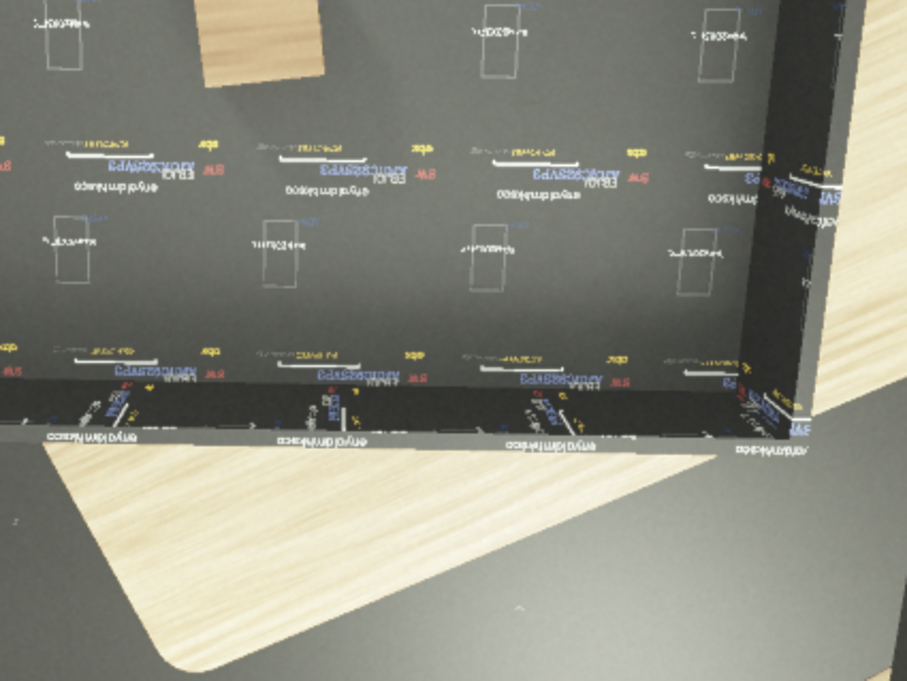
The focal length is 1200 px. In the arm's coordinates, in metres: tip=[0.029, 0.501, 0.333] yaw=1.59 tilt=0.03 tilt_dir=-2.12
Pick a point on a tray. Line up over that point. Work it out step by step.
Tray: at (299, 246)
Spot straight below the gripper: (324, 219)
Offset right in the image: about -0.007 m
Offset up in the image: about -0.008 m
Image right, in the arm's axes = (cos(yaw), sin(yaw)) = (cos(1.59), sin(1.59)) = (-0.019, 1.000)
Image up, in the arm's axes = (-sin(yaw), cos(yaw)) = (-1.000, -0.019)
Move = offset right * image right + offset up * image up = -0.007 * (-0.019, 1.000) + (-0.008) * (-1.000, -0.019) = (0.008, -0.007) m
Target = tip + move = (0.029, 0.501) + (0.008, -0.007) = (0.037, 0.494) m
Distance to move = sqrt(0.008^2 + (-0.007)^2) = 0.011 m
Lined up to begin with (within 0.02 m)? 0.011 < 0.02, so yes
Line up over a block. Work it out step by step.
Block: at (259, 18)
Spot straight below the gripper: (324, 219)
Offset right in the image: about -0.018 m
Offset up in the image: about 0.056 m
Image right, in the arm's axes = (cos(yaw), sin(yaw)) = (cos(1.59), sin(1.59)) = (-0.019, 1.000)
Image up, in the arm's axes = (-sin(yaw), cos(yaw)) = (-1.000, -0.019)
Move = offset right * image right + offset up * image up = -0.018 * (-0.019, 1.000) + 0.056 * (-1.000, -0.019) = (-0.056, -0.019) m
Target = tip + move = (0.029, 0.501) + (-0.056, -0.019) = (-0.027, 0.482) m
Distance to move = sqrt((-0.056)^2 + (-0.019)^2) = 0.059 m
Lined up to begin with (within 0.02 m)? 0.059 >= 0.02, so no
